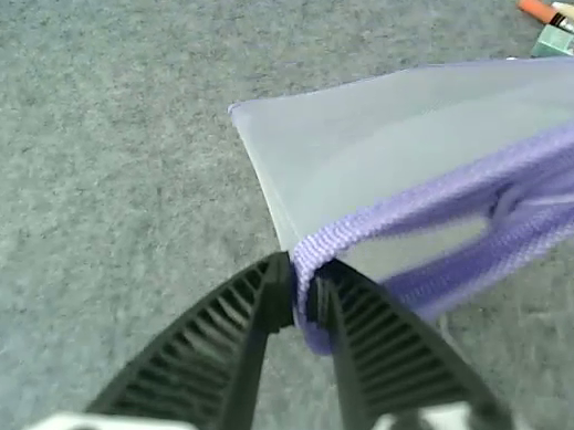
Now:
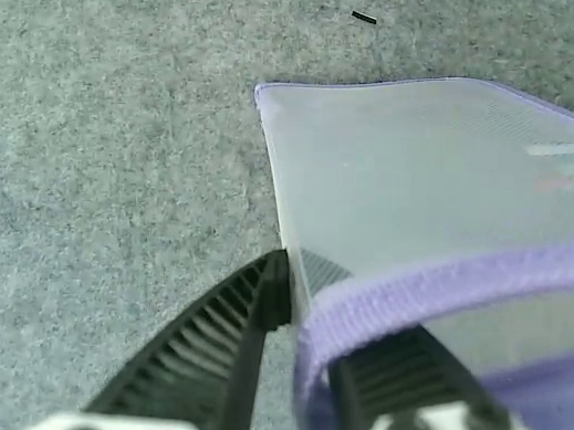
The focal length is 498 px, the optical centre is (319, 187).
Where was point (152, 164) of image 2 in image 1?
[138, 258]
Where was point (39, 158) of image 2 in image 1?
[28, 261]
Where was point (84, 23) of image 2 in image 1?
[81, 139]
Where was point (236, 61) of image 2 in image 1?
[219, 159]
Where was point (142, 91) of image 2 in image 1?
[131, 191]
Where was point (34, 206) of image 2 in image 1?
[18, 309]
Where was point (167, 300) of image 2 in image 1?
hidden
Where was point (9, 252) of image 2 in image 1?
out of view
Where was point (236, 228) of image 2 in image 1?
hidden
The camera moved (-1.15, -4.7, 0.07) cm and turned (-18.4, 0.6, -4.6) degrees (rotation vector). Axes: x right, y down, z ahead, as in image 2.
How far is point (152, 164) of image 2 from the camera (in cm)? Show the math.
In image 1: (138, 258)
Lens distortion: small
Without the rotation = (138, 258) rotated by (18.4, -0.6, 4.6) degrees = (131, 81)
Parallax in y = 81 - 164 = -83 px
Pixels from centre = 81 - 187 = -106 px
Depth = (focal length * move down - pixels from centre * move ahead) / parallax = (498 * (-4.7) - (-106) * 0.07) / (-83) = (-2340.6 - (-7.42)) / (-83) = -2333.18 / (-83) = 28.1 cm
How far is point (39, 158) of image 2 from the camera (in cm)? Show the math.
In image 1: (28, 261)
Lens distortion: small
Without the rotation = (28, 261) rotated by (18.4, -0.6, 4.6) degrees = (19, 75)
Parallax in y = 75 - 158 = -83 px
Pixels from centre = 75 - 187 = -112 px
Depth = (focal length * move down - pixels from centre * move ahead) / parallax = (498 * (-4.7) - (-112) * 0.07) / (-83) = (-2340.6 - (-7.84)) / (-83) = -2332.76 / (-83) = 28.1 cm
